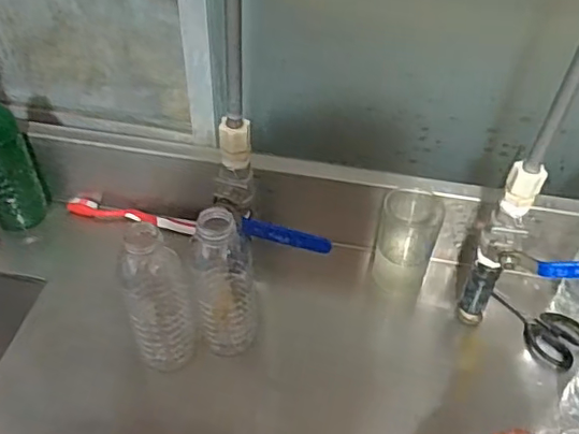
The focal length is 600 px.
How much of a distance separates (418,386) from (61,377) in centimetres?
36.7

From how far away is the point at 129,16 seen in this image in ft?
2.294

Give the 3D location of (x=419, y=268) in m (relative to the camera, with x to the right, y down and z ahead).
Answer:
(0.138, 0.054, 0.634)

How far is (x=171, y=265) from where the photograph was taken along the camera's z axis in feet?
1.710

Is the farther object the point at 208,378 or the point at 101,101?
the point at 101,101

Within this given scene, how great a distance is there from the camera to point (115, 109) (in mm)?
809

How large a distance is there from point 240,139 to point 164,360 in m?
0.233

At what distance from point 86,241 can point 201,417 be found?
0.267 meters

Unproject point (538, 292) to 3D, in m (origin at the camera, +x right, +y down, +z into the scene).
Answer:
(0.279, 0.085, 0.666)

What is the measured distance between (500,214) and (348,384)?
22.8 cm

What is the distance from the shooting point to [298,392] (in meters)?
0.607

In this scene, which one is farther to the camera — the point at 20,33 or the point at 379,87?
the point at 20,33

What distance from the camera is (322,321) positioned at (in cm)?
63.2

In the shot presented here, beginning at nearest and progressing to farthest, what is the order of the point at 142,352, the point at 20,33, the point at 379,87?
the point at 142,352 → the point at 379,87 → the point at 20,33

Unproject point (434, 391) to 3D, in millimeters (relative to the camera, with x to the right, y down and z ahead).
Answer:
(140, 168, 572)

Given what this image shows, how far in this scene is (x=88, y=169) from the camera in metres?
0.729

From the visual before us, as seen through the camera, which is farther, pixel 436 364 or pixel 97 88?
pixel 97 88

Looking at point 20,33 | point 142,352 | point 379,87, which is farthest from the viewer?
point 20,33

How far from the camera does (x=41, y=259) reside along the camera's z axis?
0.736 metres

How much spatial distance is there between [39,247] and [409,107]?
47.8 cm

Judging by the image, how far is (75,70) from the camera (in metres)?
0.773

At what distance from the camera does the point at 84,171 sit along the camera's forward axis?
28.85 inches

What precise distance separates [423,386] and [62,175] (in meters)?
0.489
